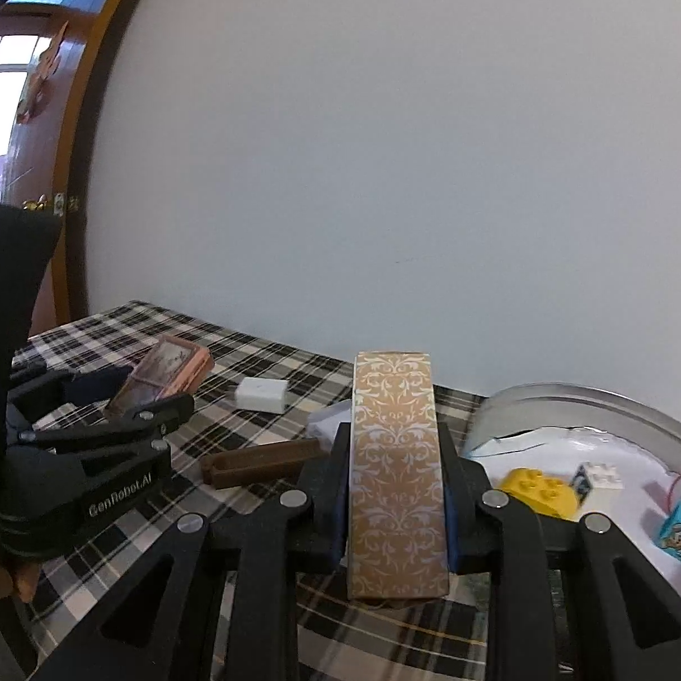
Operator: The gold patterned box less wide than 6 cm? Answer yes or no.
Robot: Yes
Operator: Which is nearest the camera out of the round tin and the black-and-white checked cloth?
Robot: The round tin
Operator: Please tell me the depth of the gold patterned box as seen from the camera.
Robot: Approximately 8.8 cm
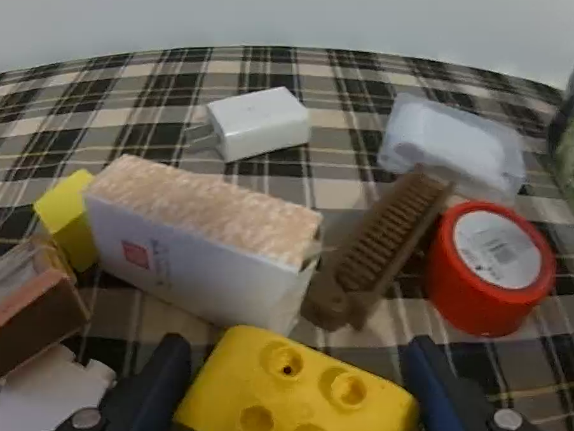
Operator: Which is nearest the camera out of the yellow toy brick and the small yellow block?
Robot: The yellow toy brick
Operator: Please tell me the depth of the brown case as seen from the camera.
Robot: Approximately 8.0 cm
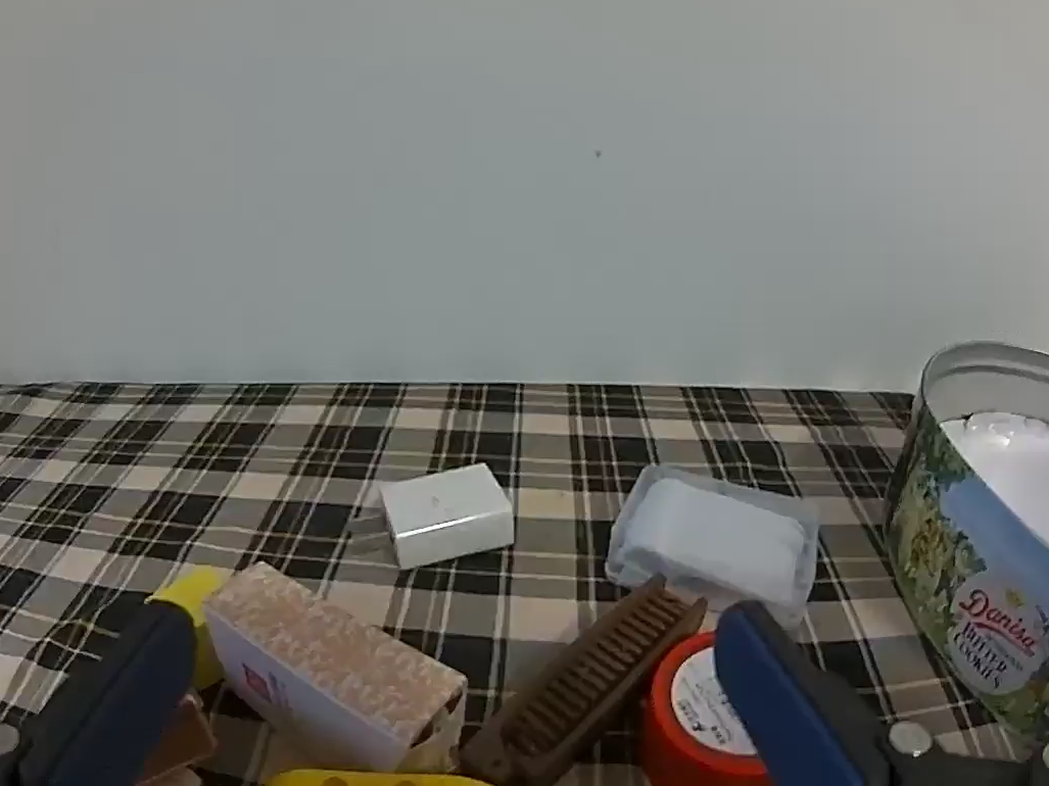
Operator: Which is nearest the camera out of the patterned carton and the white charger block?
Robot: The patterned carton
Operator: Please tell me the depth of the red-rimmed round container as seen from the camera.
Robot: Approximately 14.3 cm
